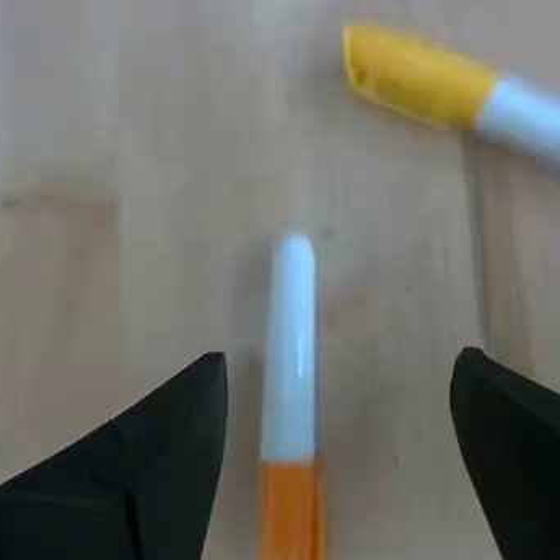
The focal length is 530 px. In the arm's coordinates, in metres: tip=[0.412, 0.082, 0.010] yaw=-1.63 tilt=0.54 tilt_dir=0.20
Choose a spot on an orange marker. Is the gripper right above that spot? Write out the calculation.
Orange marker: at (290, 406)
Where the gripper would land: (353, 381)
Offset right in the image ≈ -0.014 m
Offset up in the image ≈ -0.006 m
Image right, in the arm's axes = (cos(yaw), sin(yaw)) = (cos(-1.63), sin(-1.63)) = (-0.059, -0.998)
Image up, in the arm's axes = (-sin(yaw), cos(yaw)) = (0.998, -0.059)
Move = offset right × image right + offset up × image up = -0.014 × (-0.059, -0.998) + (-0.006) × (0.998, -0.059) = (-0.005, 0.014) m
Target = tip + move = (0.412, 0.082) + (-0.005, 0.014) = (0.407, 0.096) m
Length of the move = √((-0.005)² + 0.014²) = 0.015 m
Lined up (within 0.02 m)? 0.015 < 0.02, so yes
